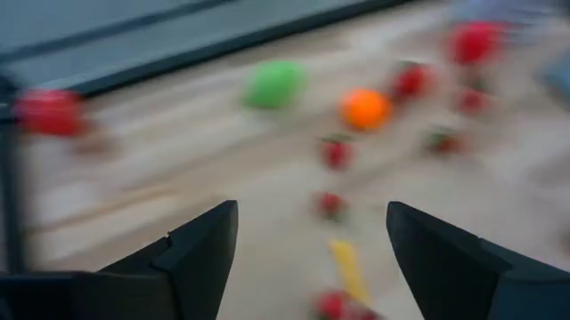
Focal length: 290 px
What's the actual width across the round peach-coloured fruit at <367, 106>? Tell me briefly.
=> The breadth of the round peach-coloured fruit at <367, 106> is about 6.6 centimeters.
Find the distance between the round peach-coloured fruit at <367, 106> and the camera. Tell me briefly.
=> The distance between the lens and the round peach-coloured fruit at <367, 106> is 35.2 centimeters.
